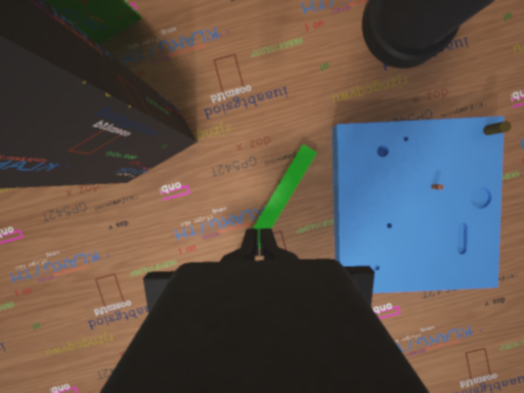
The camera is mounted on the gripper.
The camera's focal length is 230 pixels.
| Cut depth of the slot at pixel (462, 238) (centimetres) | 0.4 |
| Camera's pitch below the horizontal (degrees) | 85 |
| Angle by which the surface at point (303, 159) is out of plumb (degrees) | 89 |
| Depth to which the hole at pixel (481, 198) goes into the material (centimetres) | 0.4 |
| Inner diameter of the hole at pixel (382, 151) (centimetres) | 1.2 |
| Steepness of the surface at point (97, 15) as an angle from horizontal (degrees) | 64 |
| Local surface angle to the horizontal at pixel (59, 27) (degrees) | 90 |
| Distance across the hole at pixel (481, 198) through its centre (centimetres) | 2.1 |
